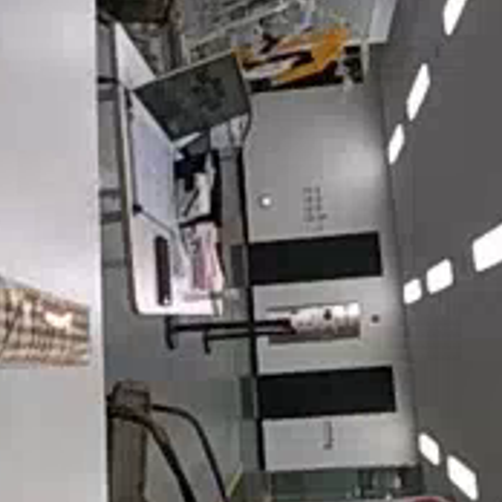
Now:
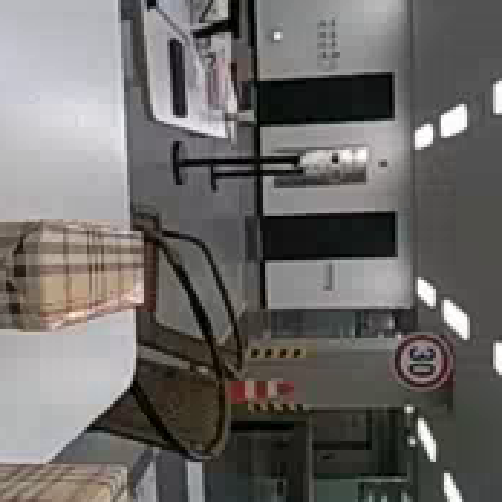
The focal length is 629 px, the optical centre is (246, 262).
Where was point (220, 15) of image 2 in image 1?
[202, 211]
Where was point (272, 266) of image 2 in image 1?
[269, 426]
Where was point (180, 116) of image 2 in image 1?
[164, 304]
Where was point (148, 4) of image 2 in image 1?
[134, 210]
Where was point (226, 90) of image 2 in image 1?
[212, 270]
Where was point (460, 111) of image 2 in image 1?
[444, 267]
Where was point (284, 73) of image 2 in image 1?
[273, 235]
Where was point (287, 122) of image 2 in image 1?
[280, 281]
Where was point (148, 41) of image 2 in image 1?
[133, 240]
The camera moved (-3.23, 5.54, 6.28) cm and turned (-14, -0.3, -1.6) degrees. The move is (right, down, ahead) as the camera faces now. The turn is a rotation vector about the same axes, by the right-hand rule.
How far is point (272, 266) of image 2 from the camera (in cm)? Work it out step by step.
Match in image 1: (269, 426)
Lens distortion: small
With the camera's turn undone = (269, 426) rotated by (14, 0.3, 1.6) degrees = (269, 269)
Disparity in x = 269 - 272 = -3 px, too small to triangulate
Estimated depth: about 1002.4 cm
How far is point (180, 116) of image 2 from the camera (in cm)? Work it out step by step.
Match in image 1: (164, 304)
Lens distortion: small
With the camera's turn undone = (164, 304) rotated by (14, 0.3, 1.6) degrees = (167, 147)
Disparity in y = 147 - 116 = 31 px
Pixels from centre = 147 - 262 = -115 px
Depth = (focal length * move down - pixels from centre * move ahead) / disparity = (629 * 5.54 - (-115) * 6.28) / 31 = (3484.66 - (-722.2)) / 31 = 4206.86 / 31 = 135.7 cm
